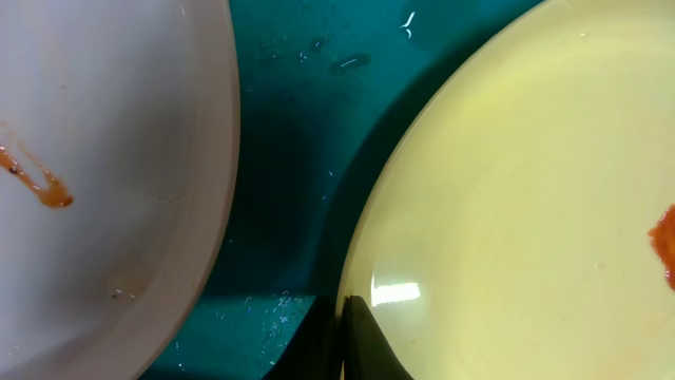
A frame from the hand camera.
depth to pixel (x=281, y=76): 8.9 cm.
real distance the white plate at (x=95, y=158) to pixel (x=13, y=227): 2.6 cm.
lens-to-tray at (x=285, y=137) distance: 9.3 cm.
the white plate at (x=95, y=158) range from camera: 8.1 cm.
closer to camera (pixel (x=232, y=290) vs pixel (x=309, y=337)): Pixel (x=309, y=337).
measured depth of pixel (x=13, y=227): 8.2 cm.
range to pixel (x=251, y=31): 8.5 cm.
